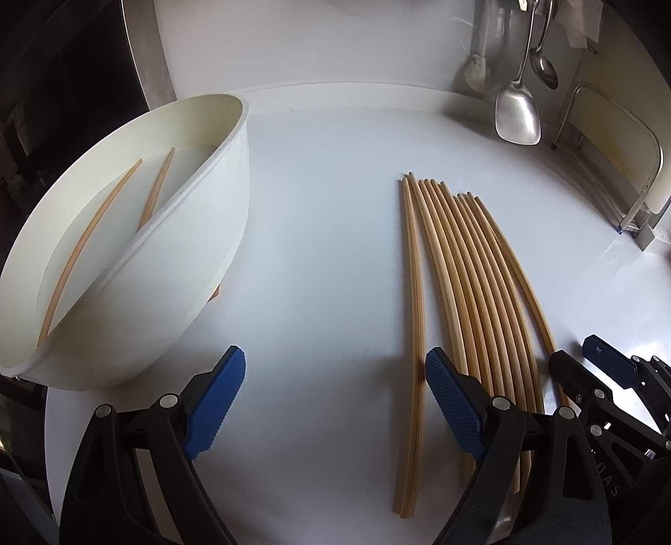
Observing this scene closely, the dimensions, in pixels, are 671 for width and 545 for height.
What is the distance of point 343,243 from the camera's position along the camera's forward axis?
0.563 ft

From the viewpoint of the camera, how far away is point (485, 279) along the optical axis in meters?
0.149

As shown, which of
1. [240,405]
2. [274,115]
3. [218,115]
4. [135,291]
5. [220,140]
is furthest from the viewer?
[274,115]

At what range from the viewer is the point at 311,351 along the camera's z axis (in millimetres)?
132

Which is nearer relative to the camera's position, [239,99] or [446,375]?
[446,375]

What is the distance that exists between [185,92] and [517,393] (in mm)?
539

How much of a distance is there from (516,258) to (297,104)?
356mm

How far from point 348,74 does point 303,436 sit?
1.387 feet

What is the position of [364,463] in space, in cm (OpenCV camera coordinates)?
(1.4, 8.6, 10.0)

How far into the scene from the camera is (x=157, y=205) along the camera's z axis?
168 millimetres

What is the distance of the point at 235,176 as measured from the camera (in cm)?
12.1

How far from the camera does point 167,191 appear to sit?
177mm

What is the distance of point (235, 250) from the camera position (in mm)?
153

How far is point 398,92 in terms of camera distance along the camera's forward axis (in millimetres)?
302

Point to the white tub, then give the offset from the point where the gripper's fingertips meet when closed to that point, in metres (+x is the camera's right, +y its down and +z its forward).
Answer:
(201, 251), offset (-0.062, -0.049, -0.022)

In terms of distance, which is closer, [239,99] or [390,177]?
[239,99]

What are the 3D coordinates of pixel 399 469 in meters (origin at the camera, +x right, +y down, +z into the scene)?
(0.031, 0.090, 0.097)

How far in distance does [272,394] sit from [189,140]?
0.869 feet
